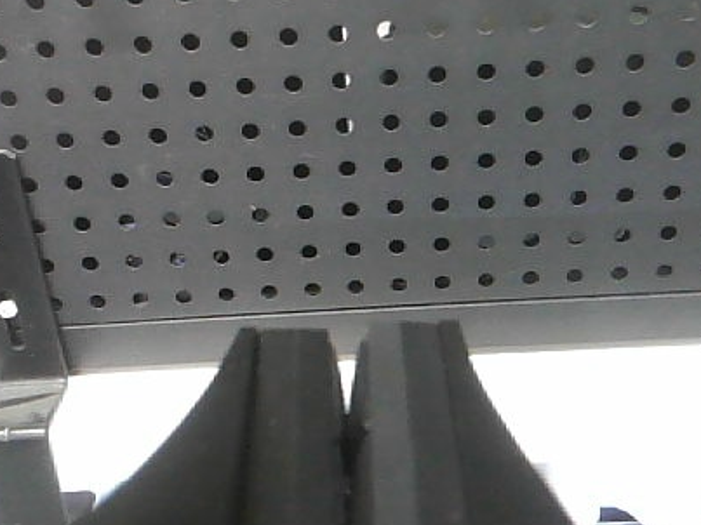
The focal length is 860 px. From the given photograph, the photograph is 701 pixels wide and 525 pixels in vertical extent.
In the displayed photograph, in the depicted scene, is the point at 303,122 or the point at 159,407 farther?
the point at 159,407

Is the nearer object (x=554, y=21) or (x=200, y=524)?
(x=200, y=524)

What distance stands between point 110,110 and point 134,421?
0.116 meters

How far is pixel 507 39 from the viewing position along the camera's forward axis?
27.2 centimetres

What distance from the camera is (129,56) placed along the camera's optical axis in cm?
27.3

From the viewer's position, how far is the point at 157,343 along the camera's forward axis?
1.085 feet

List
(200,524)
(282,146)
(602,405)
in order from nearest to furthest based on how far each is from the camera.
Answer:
(200,524) < (282,146) < (602,405)

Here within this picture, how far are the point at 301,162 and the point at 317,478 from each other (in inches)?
8.47

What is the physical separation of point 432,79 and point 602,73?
0.056 meters

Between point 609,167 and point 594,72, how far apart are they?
1.38 inches

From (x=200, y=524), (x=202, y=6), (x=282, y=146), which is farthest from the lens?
(x=282, y=146)

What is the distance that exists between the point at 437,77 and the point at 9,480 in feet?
0.684

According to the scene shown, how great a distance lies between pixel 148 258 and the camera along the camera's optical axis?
0.311 metres

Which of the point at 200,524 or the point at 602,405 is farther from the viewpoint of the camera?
the point at 602,405

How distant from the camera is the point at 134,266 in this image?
12.36 inches

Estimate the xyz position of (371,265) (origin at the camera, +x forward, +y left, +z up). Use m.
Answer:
(0.313, -0.008, -0.001)

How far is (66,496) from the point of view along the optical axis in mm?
339

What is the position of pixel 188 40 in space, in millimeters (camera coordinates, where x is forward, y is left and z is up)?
(276, 53, 73)

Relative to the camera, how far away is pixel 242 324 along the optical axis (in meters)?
0.327

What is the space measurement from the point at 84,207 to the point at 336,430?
232mm

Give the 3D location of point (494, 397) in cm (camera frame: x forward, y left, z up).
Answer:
(32.3, -5.3, -4.9)

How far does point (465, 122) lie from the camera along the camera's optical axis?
0.286 metres

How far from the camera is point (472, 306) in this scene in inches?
12.65
